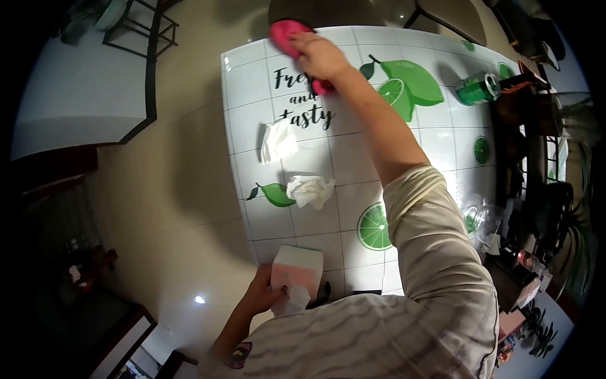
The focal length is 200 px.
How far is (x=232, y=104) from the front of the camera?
368 millimetres

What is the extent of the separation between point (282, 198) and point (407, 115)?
0.32 m

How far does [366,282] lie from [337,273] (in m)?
0.08

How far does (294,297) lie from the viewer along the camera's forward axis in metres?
0.34

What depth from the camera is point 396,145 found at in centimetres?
23.7

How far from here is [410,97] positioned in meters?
0.33

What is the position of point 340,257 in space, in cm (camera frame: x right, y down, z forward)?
(7.5, 15.3, 42.4)

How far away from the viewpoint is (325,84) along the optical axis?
0.33 m

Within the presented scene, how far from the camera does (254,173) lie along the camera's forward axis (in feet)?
1.30

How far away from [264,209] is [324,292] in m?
0.26

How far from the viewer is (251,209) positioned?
1.347ft

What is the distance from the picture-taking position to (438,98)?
0.33 metres

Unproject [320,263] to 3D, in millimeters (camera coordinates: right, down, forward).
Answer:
(25, 143, 365)

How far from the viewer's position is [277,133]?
1.189ft

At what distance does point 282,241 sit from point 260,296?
0.13 metres

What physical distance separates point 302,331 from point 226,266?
178.8 cm

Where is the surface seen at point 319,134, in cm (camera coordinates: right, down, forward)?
(2.4, -10.9, 37.0)
